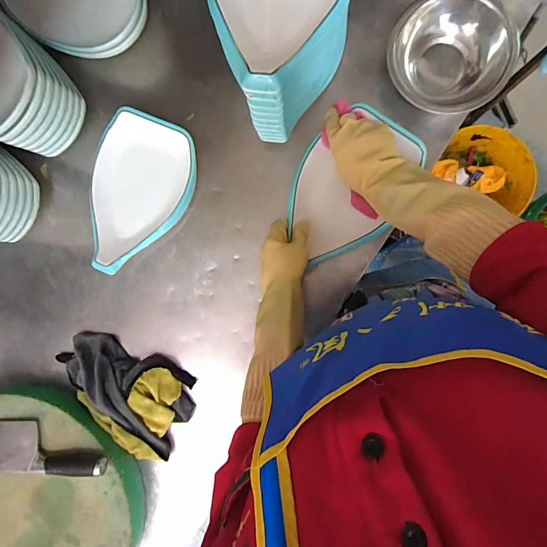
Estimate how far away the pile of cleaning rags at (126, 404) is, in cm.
59.8
